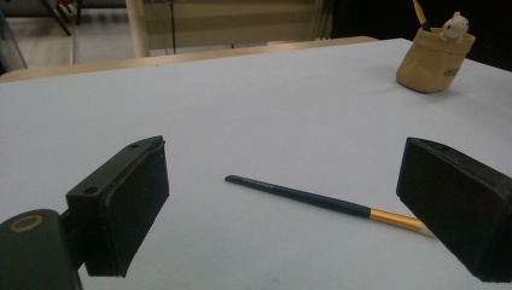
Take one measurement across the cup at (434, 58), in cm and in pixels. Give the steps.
True span ≈ 7.3 cm
Opposite edges: (411, 46), (458, 71)
Apparent span = √((458 - 411)² + (71 - 46)²) = 53 px
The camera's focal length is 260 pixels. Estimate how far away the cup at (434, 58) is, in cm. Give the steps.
Depth = focal length · true span / apparent span = 260 · 7.3 / 53 = 35.8 cm
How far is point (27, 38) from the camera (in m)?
2.475
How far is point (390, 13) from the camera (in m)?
1.210
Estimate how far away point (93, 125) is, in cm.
25.1
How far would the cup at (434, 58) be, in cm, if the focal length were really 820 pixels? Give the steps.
Depth = focal length · true span / apparent span = 820 · 7.3 / 53 = 112.9 cm
